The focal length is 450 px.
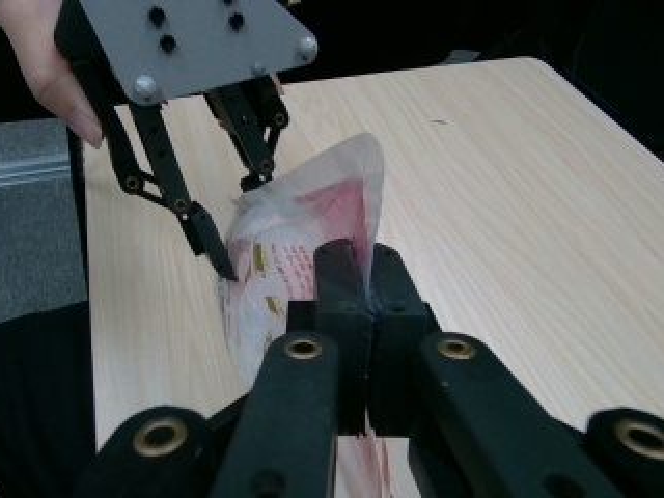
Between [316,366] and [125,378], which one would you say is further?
[125,378]

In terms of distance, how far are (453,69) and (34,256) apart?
3.358ft

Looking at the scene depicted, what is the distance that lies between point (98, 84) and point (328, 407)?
0.17 metres

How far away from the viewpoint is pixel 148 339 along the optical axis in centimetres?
32.1

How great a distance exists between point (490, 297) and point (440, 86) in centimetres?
31.1

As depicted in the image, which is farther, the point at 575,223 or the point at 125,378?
the point at 575,223

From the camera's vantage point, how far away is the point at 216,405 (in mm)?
297

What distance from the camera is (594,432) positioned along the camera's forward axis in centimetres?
5.6

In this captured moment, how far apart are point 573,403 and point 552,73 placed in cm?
46.7

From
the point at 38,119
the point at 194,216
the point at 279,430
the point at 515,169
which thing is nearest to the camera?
the point at 279,430

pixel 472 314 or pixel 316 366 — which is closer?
pixel 316 366

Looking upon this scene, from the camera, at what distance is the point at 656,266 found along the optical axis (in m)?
0.42

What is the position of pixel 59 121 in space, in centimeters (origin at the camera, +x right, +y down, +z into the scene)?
(-83.9, -39.3, 134.2)

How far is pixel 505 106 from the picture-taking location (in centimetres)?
55.3

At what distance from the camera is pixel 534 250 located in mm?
414

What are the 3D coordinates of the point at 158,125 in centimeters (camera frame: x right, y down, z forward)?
(-7.1, -5.0, 18.1)

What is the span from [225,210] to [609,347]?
0.33m

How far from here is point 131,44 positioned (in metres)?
0.12

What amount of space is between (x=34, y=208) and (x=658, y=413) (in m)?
1.32

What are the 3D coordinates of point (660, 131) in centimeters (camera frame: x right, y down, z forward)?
(103.8, -37.1, 146.0)

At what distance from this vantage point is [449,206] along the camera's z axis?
0.44 m

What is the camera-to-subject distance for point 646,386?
340 mm

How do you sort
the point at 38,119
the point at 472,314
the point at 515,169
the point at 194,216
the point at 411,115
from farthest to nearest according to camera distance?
1. the point at 38,119
2. the point at 411,115
3. the point at 515,169
4. the point at 472,314
5. the point at 194,216
